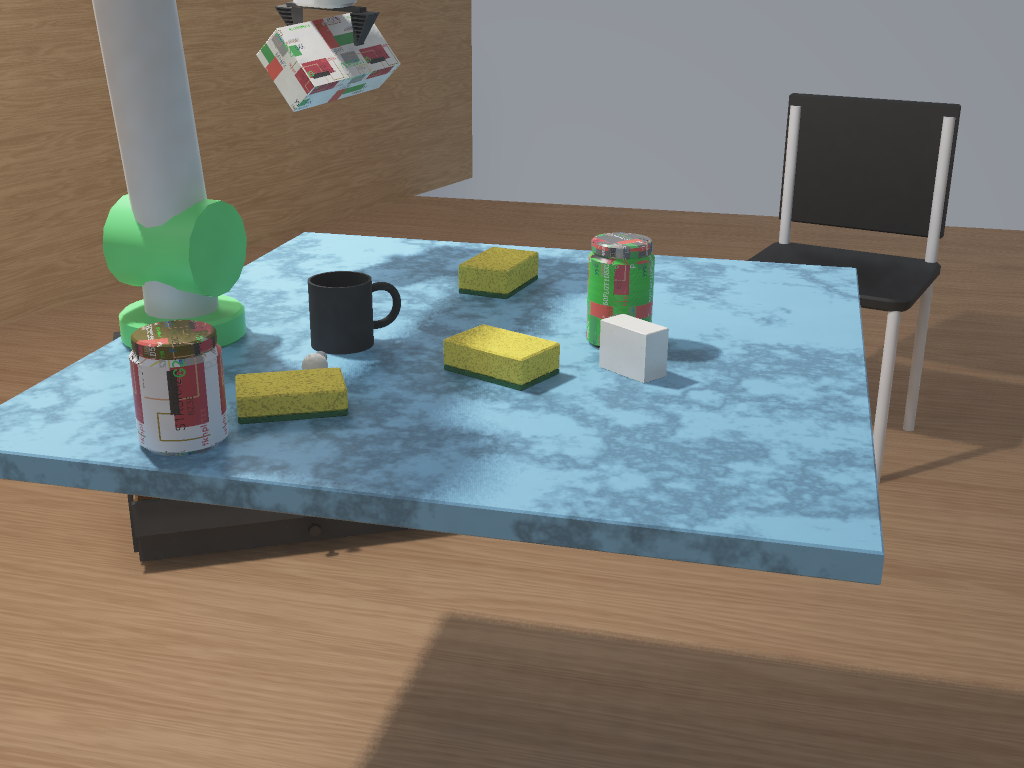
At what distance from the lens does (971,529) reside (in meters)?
2.652

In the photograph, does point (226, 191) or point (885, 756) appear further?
point (226, 191)

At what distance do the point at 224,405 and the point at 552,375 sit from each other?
0.364m

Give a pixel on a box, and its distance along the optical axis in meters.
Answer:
(325, 61), 1.586 meters

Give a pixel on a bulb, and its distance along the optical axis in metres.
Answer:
(315, 361), 1.279 metres

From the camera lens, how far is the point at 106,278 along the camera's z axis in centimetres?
434.6

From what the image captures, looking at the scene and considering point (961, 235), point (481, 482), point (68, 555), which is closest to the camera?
point (481, 482)

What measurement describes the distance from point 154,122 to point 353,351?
329mm

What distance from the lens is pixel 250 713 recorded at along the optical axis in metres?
2.011

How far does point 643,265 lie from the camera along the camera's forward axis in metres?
1.352

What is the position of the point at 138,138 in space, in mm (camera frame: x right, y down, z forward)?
(-403, -265, 1293)

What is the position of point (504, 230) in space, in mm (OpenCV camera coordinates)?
(-33, -680, 5309)

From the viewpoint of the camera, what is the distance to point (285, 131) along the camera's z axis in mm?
5061

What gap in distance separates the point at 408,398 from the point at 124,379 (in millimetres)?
314

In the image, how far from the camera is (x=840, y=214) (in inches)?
122.24

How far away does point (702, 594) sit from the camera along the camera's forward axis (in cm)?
238.3

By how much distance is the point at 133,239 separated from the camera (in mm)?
1345

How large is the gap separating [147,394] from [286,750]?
102.1 centimetres

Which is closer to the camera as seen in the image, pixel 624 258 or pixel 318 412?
pixel 318 412
